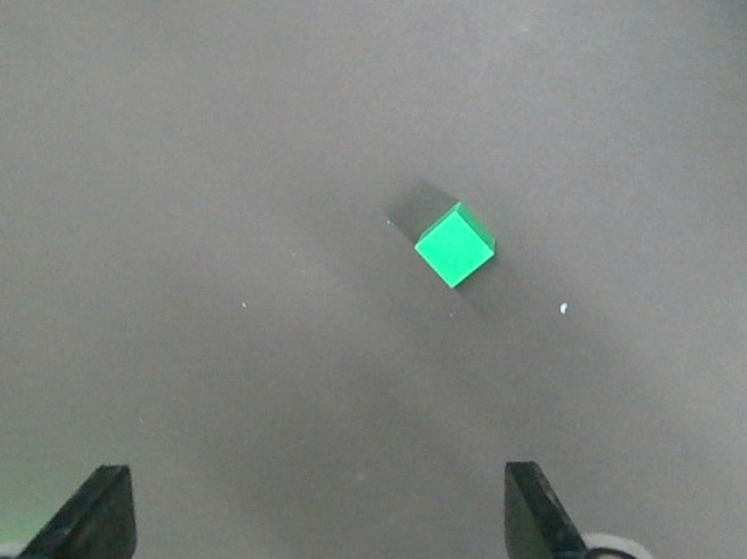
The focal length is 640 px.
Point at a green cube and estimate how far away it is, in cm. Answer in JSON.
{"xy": [457, 244], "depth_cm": 39.2}
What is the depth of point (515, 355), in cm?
43.9
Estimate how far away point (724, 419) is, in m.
0.420
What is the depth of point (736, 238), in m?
0.388
